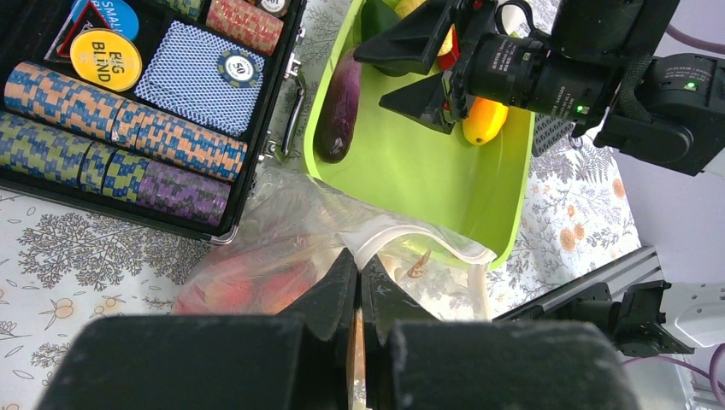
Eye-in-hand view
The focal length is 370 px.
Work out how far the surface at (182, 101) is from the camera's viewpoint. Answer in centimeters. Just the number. 33.1
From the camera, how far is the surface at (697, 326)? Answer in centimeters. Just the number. 41.4
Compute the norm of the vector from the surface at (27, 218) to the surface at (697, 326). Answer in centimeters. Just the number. 66.8
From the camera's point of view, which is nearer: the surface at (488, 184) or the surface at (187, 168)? surface at (187, 168)
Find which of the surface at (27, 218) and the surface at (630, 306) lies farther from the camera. surface at (630, 306)
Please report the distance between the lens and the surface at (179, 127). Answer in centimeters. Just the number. 30.8
